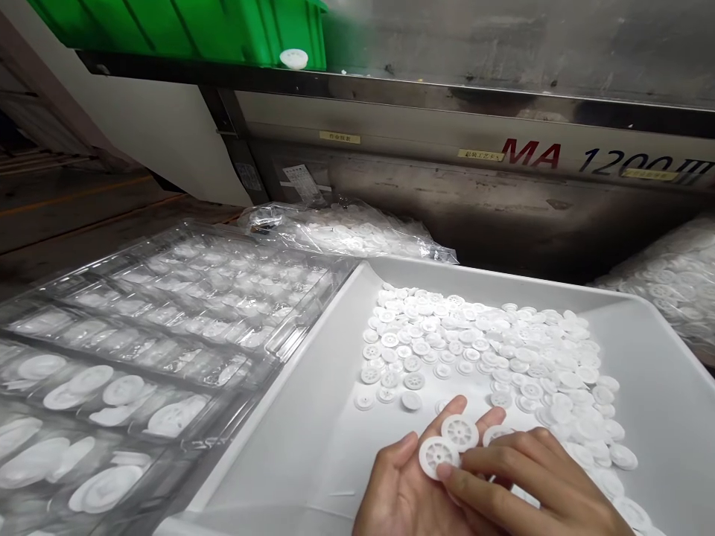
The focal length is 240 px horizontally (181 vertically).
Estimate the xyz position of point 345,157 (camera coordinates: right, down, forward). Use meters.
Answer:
(-0.020, -0.274, 0.458)

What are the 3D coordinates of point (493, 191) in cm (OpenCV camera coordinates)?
(25.3, -19.1, 41.0)

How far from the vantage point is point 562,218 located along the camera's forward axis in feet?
1.31

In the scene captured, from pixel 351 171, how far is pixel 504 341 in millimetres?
493

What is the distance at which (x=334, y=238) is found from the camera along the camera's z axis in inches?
16.61

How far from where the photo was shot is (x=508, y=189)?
399 mm

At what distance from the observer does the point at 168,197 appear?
7.691 ft

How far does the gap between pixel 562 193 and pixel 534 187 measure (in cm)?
5.2

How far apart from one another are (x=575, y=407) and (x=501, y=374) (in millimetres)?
98

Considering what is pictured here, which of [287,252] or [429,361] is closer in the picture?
[429,361]

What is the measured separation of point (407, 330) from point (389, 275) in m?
0.14

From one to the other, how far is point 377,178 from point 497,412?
1.623ft

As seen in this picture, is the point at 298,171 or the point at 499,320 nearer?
the point at 499,320

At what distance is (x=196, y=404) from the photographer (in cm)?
24.1

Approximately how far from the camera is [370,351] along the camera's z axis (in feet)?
1.17

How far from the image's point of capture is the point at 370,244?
0.42 m

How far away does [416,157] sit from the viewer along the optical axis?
0.41m

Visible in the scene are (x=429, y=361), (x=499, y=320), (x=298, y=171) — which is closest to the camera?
(x=429, y=361)

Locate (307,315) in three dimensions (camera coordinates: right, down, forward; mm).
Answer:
(-63, 83, 335)

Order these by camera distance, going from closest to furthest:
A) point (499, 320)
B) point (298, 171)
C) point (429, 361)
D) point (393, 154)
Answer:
point (429, 361) → point (499, 320) → point (393, 154) → point (298, 171)

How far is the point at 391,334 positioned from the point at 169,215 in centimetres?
253.2

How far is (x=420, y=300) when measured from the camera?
0.42 meters
